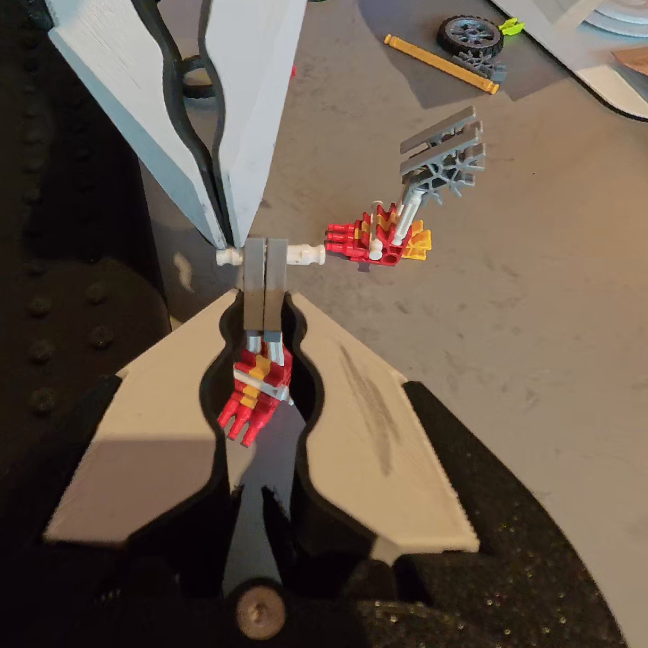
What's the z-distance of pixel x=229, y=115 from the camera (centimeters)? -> Estimated at 10.3 cm.
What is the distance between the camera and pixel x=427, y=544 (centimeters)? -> That's 6.5 cm.
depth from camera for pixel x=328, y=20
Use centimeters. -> Somewhere near 33.4 cm.
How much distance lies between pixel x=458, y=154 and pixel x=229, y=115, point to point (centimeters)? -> 9.8 cm or so.
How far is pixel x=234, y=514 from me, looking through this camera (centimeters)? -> 15.2 cm, roughly.
